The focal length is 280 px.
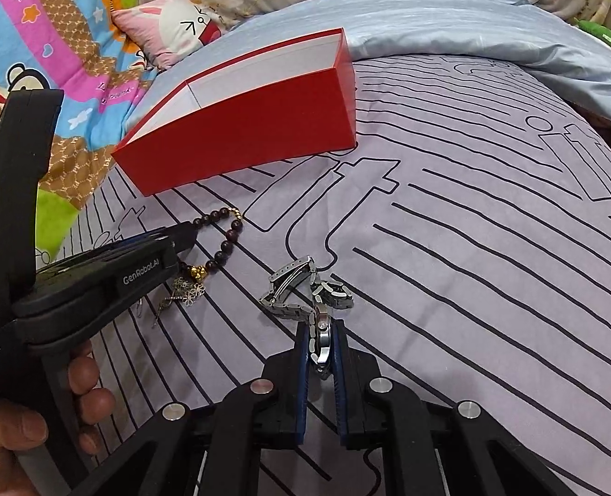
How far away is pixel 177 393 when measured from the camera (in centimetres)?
13.2

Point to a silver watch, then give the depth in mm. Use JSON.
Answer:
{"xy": [322, 347], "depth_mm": 110}

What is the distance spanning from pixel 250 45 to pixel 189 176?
427mm

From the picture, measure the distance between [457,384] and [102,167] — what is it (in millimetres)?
591

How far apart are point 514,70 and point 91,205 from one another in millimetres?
620

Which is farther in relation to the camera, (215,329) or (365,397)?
(215,329)

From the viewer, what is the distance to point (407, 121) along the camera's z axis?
207 millimetres

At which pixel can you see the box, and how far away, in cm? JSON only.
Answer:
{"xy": [246, 135], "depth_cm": 20.3}

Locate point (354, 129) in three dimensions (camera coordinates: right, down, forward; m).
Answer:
(0.037, -0.093, 0.208)

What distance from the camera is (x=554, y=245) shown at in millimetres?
109

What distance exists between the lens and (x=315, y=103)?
17.8 centimetres

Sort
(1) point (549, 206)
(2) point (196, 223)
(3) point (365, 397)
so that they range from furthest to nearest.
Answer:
(2) point (196, 223) → (1) point (549, 206) → (3) point (365, 397)

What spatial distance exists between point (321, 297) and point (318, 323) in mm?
23

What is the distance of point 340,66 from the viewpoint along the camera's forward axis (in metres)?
0.18

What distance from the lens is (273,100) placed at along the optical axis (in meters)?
0.18

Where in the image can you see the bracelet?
(227, 246)

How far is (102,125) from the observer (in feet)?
1.46

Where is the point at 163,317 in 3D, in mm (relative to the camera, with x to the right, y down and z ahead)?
(-93, 44, 167)

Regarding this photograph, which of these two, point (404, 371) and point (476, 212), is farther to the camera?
point (476, 212)

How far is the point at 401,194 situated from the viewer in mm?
163
